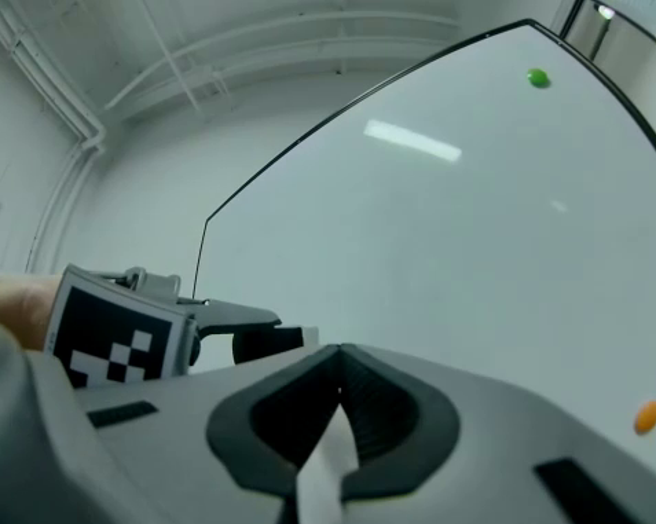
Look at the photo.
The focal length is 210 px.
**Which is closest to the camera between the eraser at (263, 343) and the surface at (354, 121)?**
The eraser at (263, 343) is the nearer one.

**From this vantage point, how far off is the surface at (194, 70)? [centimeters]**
Maybe 121.0cm.

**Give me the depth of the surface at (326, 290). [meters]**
0.310m or so.

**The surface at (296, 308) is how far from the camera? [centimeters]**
Its depth is about 34.6cm.

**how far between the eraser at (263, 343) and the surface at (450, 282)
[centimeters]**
Somewhere around 19.4cm.

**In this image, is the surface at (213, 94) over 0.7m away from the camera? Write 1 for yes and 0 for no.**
1

